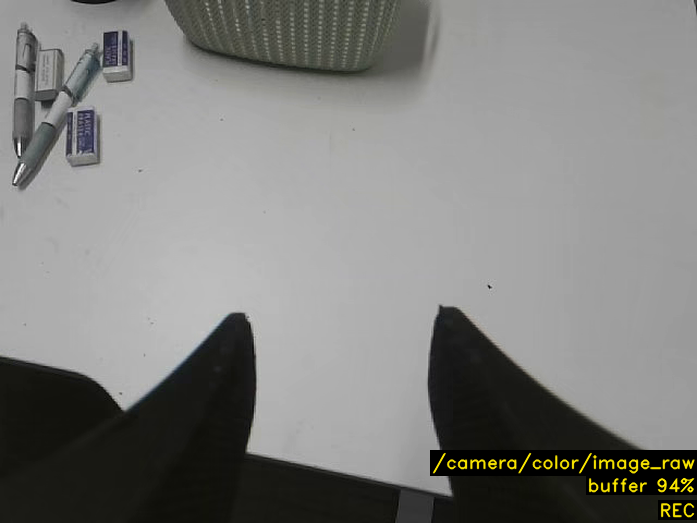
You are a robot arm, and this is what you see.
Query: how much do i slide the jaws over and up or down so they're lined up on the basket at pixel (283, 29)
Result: 4.0 centimeters to the left and 5.1 centimeters up
